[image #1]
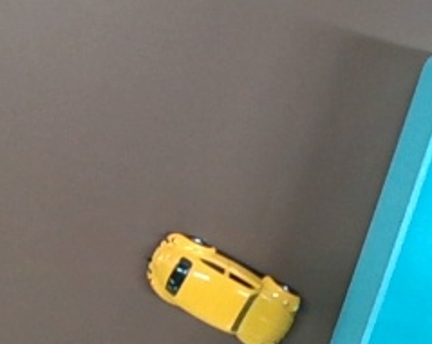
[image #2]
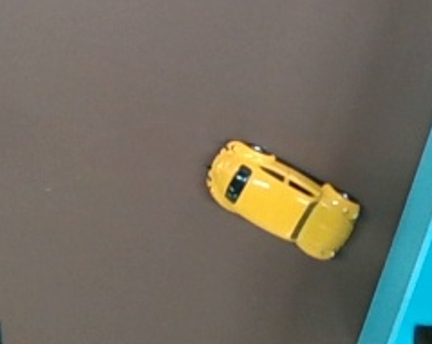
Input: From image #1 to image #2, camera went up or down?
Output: down
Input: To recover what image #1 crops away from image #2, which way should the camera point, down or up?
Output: down
